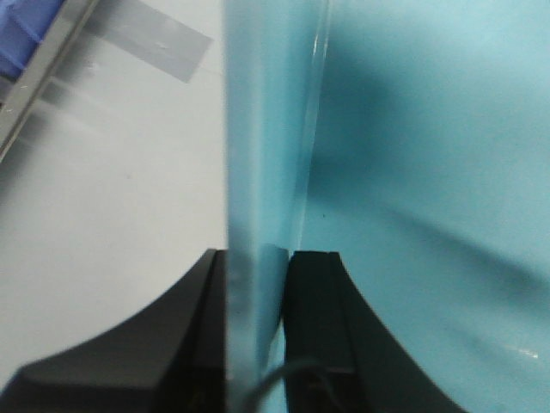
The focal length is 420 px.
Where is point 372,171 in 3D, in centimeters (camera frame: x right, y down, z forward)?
(4.7, -0.7, 18.6)

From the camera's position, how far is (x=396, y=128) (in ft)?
0.599

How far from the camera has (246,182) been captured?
10.4cm

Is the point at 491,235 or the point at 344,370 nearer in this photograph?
the point at 344,370

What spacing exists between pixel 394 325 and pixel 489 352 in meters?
0.040

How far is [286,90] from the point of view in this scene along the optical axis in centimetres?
11.9

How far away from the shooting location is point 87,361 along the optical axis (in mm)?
60

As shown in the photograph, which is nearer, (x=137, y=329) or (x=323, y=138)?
(x=137, y=329)

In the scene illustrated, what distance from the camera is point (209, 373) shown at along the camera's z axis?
7.3 centimetres

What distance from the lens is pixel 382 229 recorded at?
188 millimetres

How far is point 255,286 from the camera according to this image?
0.071 metres

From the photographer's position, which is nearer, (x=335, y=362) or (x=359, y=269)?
(x=335, y=362)

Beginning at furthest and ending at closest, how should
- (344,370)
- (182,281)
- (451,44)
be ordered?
(451,44) > (182,281) > (344,370)

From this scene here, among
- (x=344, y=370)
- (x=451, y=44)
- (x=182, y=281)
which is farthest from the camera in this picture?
(x=451, y=44)

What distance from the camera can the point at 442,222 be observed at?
18.2 cm

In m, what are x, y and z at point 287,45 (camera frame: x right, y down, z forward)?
(0.007, -0.042, 0.126)

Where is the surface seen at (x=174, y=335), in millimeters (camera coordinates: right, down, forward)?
(-15, 25, 70)

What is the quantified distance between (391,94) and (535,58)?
56mm

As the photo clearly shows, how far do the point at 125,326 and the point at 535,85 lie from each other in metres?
0.177

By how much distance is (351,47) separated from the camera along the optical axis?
0.185 m

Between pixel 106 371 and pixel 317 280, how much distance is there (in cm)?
5.2

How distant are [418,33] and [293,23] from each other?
7.4 centimetres

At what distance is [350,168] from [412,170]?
0.026m
